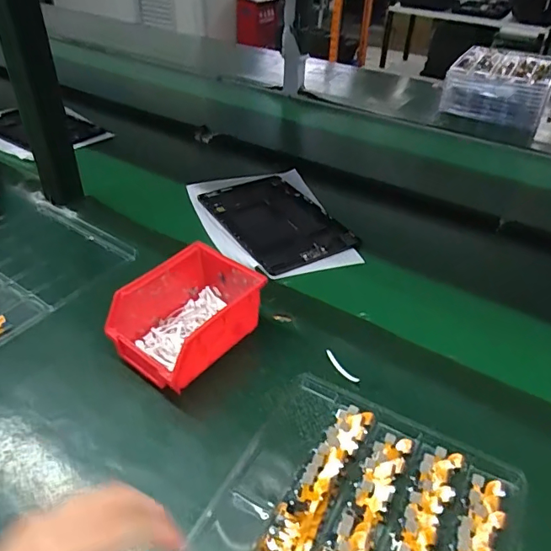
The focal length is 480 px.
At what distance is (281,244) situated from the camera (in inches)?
27.37

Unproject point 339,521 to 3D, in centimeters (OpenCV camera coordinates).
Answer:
(5.0, 19.3, 37.7)

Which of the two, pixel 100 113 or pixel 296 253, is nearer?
pixel 296 253

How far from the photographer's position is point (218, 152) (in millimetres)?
974

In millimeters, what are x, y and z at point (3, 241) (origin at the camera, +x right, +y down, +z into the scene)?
(-393, -49, 693)

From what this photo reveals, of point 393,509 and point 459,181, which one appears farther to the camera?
point 459,181

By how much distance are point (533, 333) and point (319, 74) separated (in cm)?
129.8

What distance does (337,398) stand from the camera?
47.6cm

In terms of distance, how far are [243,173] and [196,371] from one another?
1.595ft

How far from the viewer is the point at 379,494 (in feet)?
1.30

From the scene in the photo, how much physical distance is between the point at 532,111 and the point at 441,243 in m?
0.61

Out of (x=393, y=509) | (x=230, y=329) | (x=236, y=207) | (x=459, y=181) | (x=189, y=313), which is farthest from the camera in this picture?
(x=459, y=181)

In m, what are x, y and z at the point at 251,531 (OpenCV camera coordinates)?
(-0.019, 0.200, 0.374)

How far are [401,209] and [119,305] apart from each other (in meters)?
0.53

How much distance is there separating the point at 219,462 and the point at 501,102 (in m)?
1.14

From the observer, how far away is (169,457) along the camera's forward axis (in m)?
0.42

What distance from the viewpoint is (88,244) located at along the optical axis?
2.260ft

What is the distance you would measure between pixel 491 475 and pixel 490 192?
884mm

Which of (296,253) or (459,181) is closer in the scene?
(296,253)

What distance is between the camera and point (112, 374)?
501 mm

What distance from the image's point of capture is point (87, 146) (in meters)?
0.97

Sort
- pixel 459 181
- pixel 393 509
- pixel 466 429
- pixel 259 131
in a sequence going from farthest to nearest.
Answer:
pixel 259 131, pixel 459 181, pixel 466 429, pixel 393 509

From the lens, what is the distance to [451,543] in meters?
0.37
